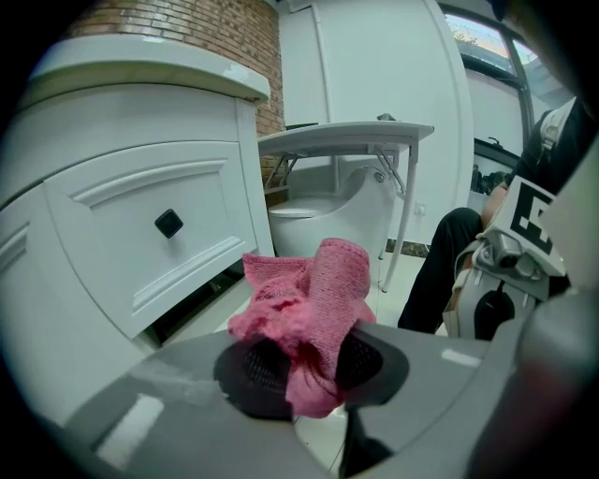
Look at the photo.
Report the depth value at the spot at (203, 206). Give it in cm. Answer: 19.3 cm or so.
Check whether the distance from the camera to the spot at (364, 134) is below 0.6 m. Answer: yes
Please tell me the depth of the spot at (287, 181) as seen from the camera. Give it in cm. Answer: It's about 100.7 cm away.
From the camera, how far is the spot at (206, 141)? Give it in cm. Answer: About 16.7 cm.
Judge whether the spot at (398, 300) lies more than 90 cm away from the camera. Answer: no
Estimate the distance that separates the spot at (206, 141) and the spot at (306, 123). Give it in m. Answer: It's about 1.120 m.
